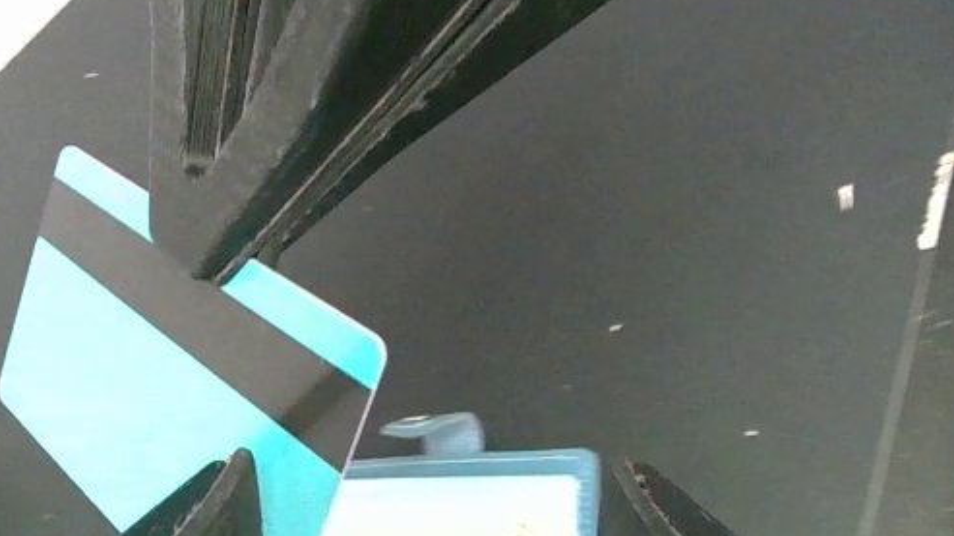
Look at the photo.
Along the gripper's pointing direction, the thin credit card at <146, 370> lies ahead of the fingertips by 29 millimetres.
The lateral move that lines the hand up with the thin credit card at <146, 370> is 46 millimetres to the left.
